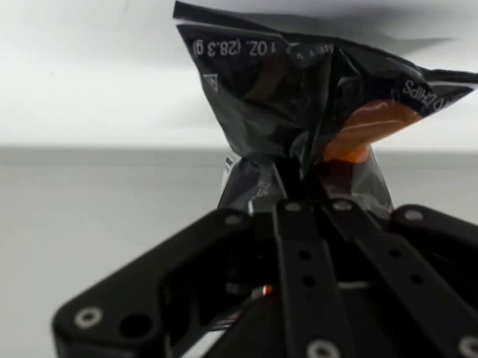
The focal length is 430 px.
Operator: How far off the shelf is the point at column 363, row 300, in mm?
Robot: 107 mm.
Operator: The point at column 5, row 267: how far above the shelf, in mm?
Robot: 103 mm.
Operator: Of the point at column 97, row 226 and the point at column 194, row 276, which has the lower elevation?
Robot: The point at column 97, row 226.
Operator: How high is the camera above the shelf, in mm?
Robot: 100 mm.
